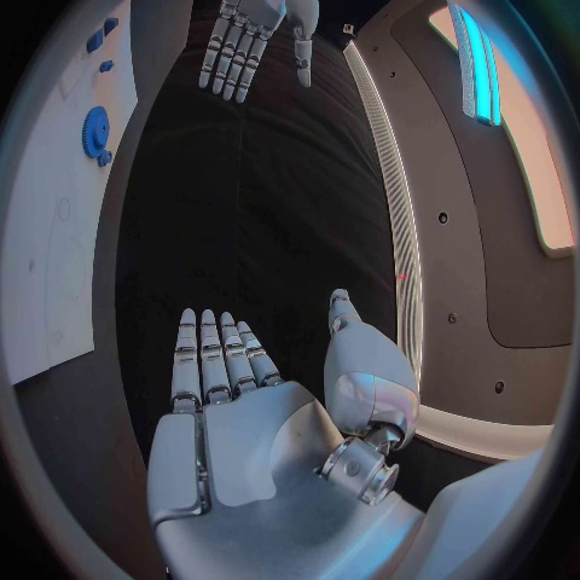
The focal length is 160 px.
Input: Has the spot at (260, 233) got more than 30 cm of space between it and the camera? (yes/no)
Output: Yes.
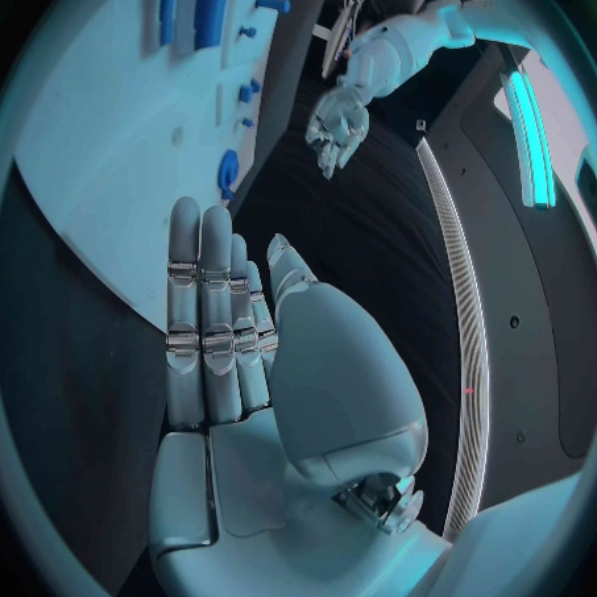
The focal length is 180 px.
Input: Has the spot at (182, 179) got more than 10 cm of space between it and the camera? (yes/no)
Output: Yes.
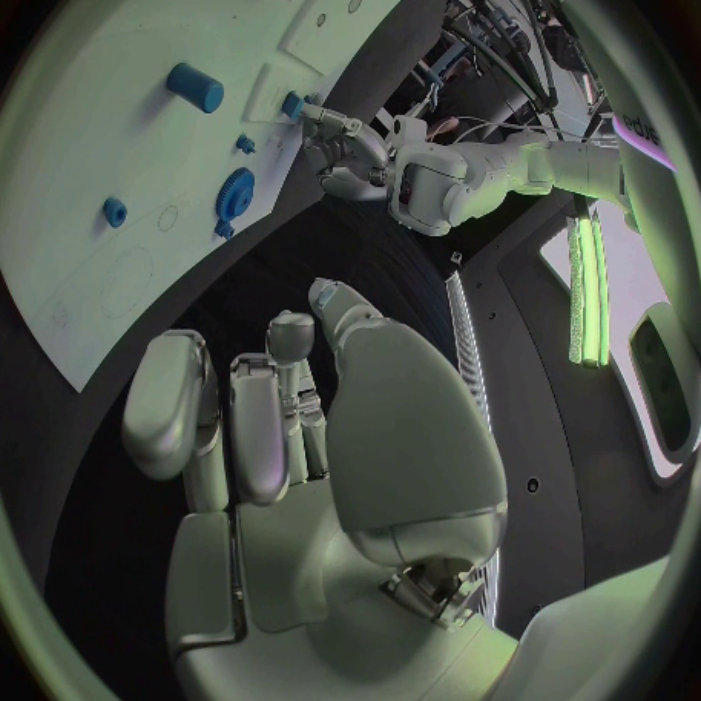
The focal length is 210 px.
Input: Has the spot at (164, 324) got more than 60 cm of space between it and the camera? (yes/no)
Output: No.
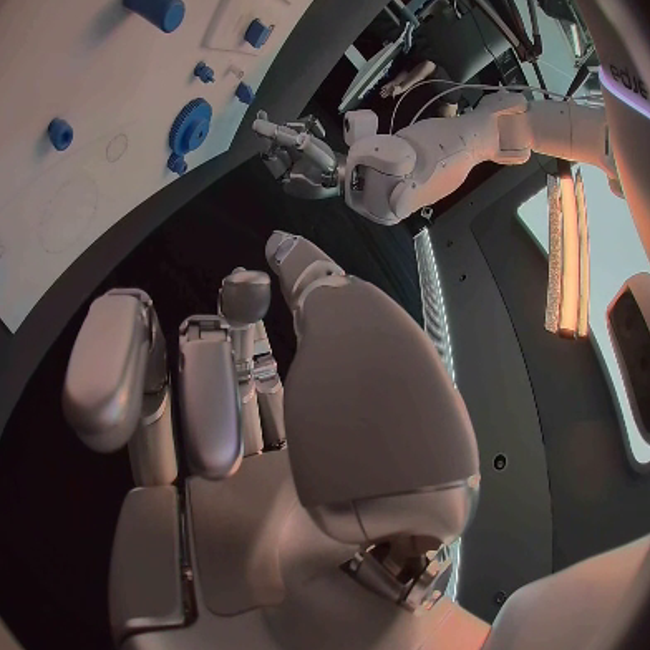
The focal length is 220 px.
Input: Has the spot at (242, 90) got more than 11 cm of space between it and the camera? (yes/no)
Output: Yes.
